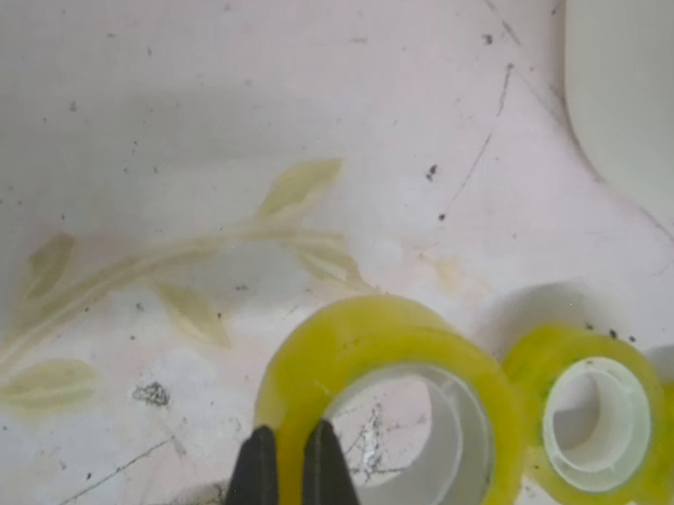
distance camera the spot at pixel (x=638, y=401)
Reply in plain English.
The spot at pixel (x=638, y=401) has a depth from the camera of 183 mm.
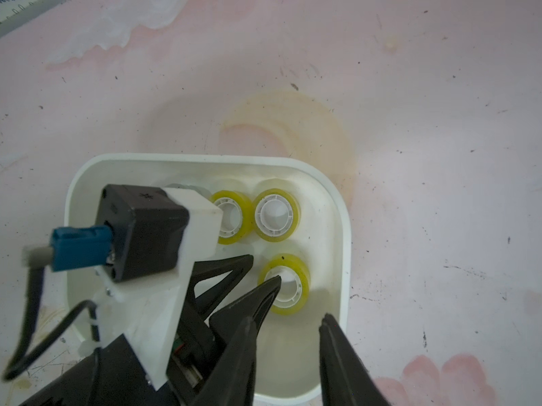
distance camera the spot at pixel (x=151, y=265)
Reply in plain English.
The spot at pixel (x=151, y=265) has a depth from the camera of 115 mm.
